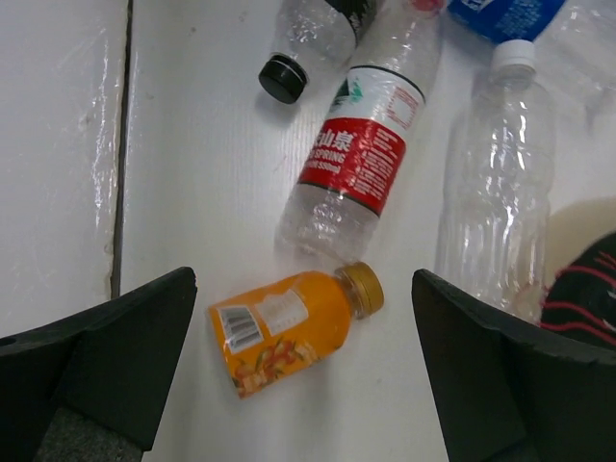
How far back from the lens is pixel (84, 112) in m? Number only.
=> 0.275
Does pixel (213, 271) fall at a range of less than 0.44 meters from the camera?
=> yes
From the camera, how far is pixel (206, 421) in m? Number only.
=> 0.275
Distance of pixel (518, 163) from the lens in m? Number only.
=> 0.295
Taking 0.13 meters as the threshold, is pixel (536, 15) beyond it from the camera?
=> yes
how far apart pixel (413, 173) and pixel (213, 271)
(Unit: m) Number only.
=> 0.175
